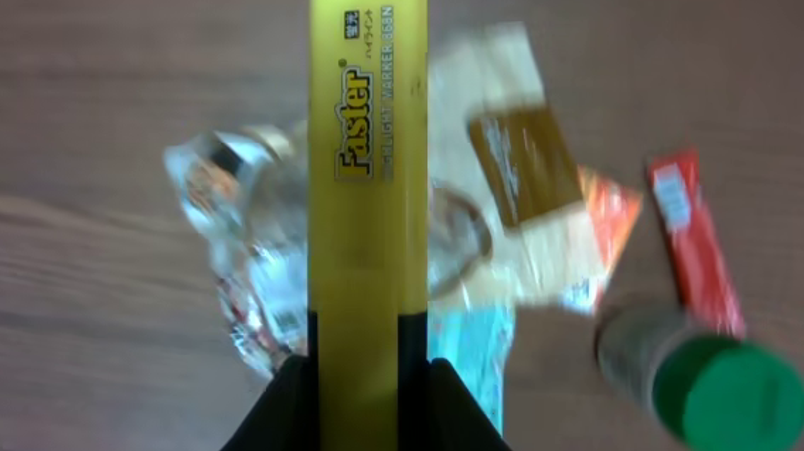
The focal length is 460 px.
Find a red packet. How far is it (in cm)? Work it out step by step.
Position in the image: (692, 238)
Edge pixels: (669, 256), (718, 242)
Span in pixels = sqrt((718 - 669)^2 + (256 - 242)^2) = 51 px
True span: about 3.1 cm
Distance from the camera = focal length * true span / span in pixels = 460 * 3.1 / 51 = 28.0 cm
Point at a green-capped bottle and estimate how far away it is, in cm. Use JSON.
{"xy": [722, 396], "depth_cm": 22.9}
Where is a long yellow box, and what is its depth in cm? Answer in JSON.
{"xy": [367, 174], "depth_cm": 8.5}
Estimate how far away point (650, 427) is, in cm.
31.9
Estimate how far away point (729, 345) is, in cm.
23.5
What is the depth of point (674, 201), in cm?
29.3
